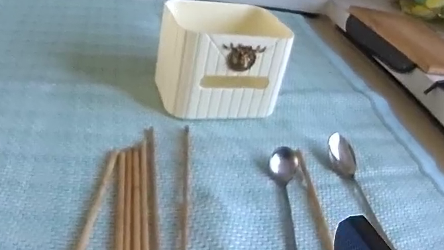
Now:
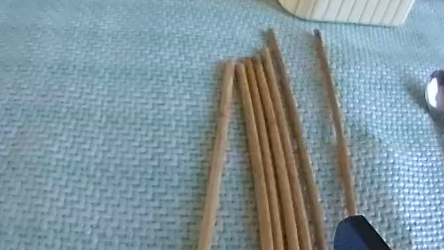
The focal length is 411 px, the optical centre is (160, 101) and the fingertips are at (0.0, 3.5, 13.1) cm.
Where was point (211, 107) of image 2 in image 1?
[96, 179]
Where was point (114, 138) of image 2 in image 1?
[32, 196]
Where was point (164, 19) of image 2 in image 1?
[76, 122]
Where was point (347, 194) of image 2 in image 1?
[183, 232]
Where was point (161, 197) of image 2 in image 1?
[56, 230]
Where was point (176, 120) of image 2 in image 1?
[73, 187]
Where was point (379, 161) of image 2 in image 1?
[213, 211]
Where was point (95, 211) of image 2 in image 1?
[15, 236]
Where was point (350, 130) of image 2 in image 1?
[196, 193]
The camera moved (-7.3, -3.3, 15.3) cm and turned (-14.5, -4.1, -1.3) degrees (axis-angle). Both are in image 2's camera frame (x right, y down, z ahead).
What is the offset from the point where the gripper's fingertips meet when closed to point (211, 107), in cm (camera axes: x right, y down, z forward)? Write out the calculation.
Same point in image 1: (96, 179)
Lens distortion: small
With the camera's turn undone = (96, 179) rotated by (14.5, 4.1, 1.3) degrees = (126, 73)
Disparity in x = 126 - 211 = -85 px
Pixels from centre = 126 - 160 = -34 px
Depth = (focal length · move right - pixels from centre · move ahead) / disparity = (411 · (-7.3) - (-34) · 15.3) / (-85) = (-3000.3 - (-520.2)) / (-85) = -2480.1 / (-85) = 29.2 cm
Right of the camera = (x - centre x) · depth / focal length = (211 - 160) · 29.2 / 411 = 3.6 cm
Down from the camera = (y - centre y) · depth / focal length = (107 - 101) · 29.2 / 411 = 0.4 cm
From the fingertips = (right, down, depth) - fingertips = (3.6, 0.4, 29.2) - (0.0, 3.5, 13.1) = (3.6, -3.1, 16.1) cm
Is that point where the fingertips would close? no
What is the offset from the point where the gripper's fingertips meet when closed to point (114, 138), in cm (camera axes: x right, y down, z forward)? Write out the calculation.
Same point in image 1: (32, 196)
Lens distortion: too large to triangulate
Estimated depth ≈ 26.2 cm
Right of the camera = (x - centre x) · depth / focal length = (114 - 160) · 26.2 / 411 = -2.9 cm
Down from the camera = (y - centre y) · depth / focal length = (138 - 101) · 26.2 / 411 = 2.4 cm
From the fingertips = (right, down, depth) - fingertips = (-2.9, 2.4, 26.2) - (0.0, 3.5, 13.1) = (-2.9, -1.1, 13.1) cm
Is that point where the fingertips would close? no
